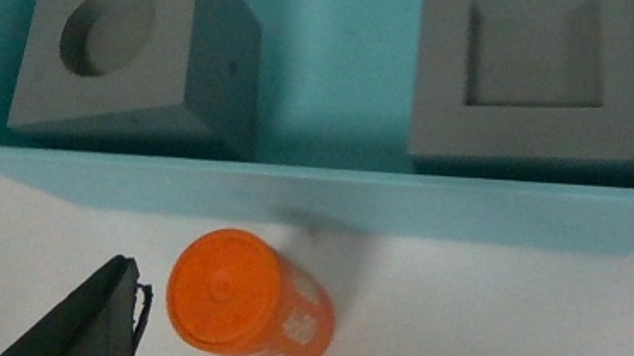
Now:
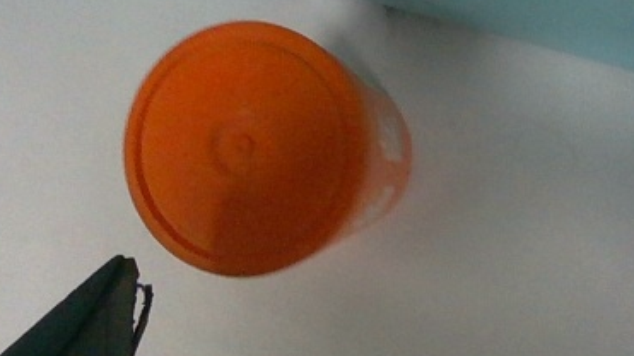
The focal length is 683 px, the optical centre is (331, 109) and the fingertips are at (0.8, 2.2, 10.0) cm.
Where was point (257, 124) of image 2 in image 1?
[229, 276]
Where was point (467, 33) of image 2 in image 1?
[357, 236]
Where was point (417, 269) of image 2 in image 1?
out of view
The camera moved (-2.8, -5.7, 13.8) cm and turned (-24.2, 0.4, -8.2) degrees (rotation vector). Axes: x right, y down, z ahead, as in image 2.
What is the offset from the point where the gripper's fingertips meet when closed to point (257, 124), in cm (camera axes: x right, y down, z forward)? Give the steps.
In image 1: (229, 276)
Lens distortion: small
With the camera's turn undone = (229, 276) rotated by (24.2, -0.4, 8.2) degrees = (223, -33)
Parallax in y = -33 - 124 = -157 px
Pixels from centre = -33 - 109 = -142 px
Depth = (focal length * move down - pixels from centre * move ahead) / parallax = (683 * (-5.7) - (-142) * 13.8) / (-157) = (-3893.1 - (-1959.6)) / (-157) = -1933.5 / (-157) = 12.3 cm
Right of the camera = (x - centre x) * depth / focal length = (257 - 331) * 12.3 / 683 = -1.3 cm
Down from the camera = (y - centre y) * depth / focal length = (124 - 109) * 12.3 / 683 = 0.3 cm
From the fingertips = (right, down, depth) - fingertips = (-1.3, 0.3, 12.3) - (0.8, 2.2, 10.0) = (-2.1, -1.9, 2.3) cm
Is that point where the fingertips would close? no
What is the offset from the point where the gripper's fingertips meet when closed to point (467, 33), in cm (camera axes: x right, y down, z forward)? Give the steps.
In image 1: (357, 236)
Lens distortion: small
With the camera's turn undone = (357, 236) rotated by (24.2, -0.4, 8.2) degrees = (355, -54)
Parallax in x = 355 - 467 = -112 px
Pixels from centre = 355 - 331 = 24 px
Depth = (focal length * move right - pixels from centre * move ahead) / parallax = (683 * (-2.8) - 24 * 13.8) / (-112) = (-1912.4 - 331.2) / (-112) = -2243.6 / (-112) = 20.0 cm
Right of the camera = (x - centre x) * depth / focal length = (467 - 331) * 20.0 / 683 = 4.0 cm
Down from the camera = (y - centre y) * depth / focal length = (33 - 109) * 20.0 / 683 = -2.2 cm
From the fingertips = (right, down, depth) - fingertips = (4.0, -2.2, 20.0) - (0.8, 2.2, 10.0) = (3.2, -4.4, 10.0) cm
Is that point where the fingertips would close? no
